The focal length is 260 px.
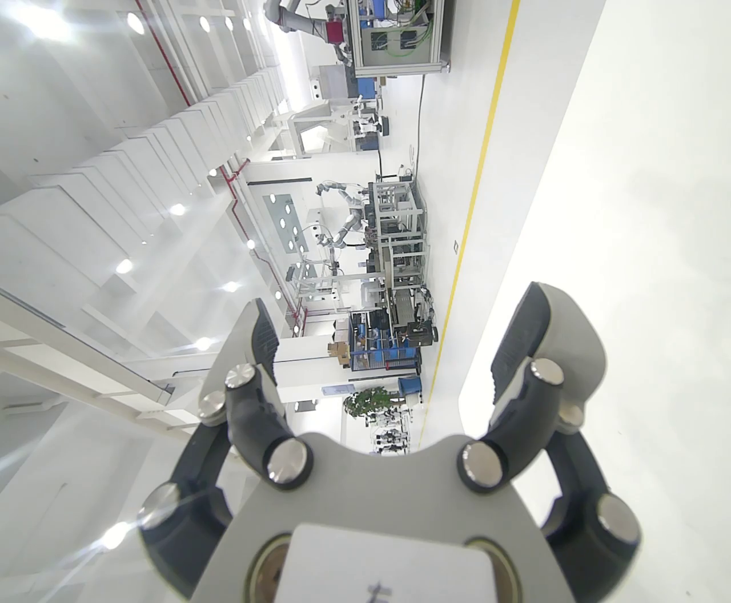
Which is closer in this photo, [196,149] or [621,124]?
[621,124]

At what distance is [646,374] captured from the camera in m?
0.212

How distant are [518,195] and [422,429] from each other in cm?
576.1

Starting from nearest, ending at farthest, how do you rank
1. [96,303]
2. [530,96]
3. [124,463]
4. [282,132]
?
[530,96] → [96,303] → [124,463] → [282,132]

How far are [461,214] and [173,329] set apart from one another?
476.8 cm

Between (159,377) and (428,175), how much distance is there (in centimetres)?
512.0

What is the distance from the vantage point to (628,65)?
0.665 ft

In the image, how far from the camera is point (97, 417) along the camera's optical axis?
3.405 m

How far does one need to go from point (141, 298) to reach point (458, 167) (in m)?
4.247

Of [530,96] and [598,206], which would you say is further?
[530,96]

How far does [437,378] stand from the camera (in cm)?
418.6

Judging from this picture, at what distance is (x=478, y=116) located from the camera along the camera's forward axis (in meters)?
2.042

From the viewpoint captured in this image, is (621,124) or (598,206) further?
(598,206)

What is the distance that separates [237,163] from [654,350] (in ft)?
22.635

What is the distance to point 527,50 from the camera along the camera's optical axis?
141.1 cm

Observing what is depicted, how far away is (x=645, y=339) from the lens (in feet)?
0.691

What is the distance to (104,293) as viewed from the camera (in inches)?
123.53

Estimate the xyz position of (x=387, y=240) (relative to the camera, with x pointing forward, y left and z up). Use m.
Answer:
(4.412, 0.005, 0.723)

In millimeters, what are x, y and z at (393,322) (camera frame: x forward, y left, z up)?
(4684, -110, -748)

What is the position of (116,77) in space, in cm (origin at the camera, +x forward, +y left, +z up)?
(330.1, 355.0, 266.8)

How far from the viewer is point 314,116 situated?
5.873 m

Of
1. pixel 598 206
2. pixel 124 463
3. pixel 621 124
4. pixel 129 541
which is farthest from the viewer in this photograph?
pixel 124 463

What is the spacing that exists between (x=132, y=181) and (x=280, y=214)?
11.528 ft
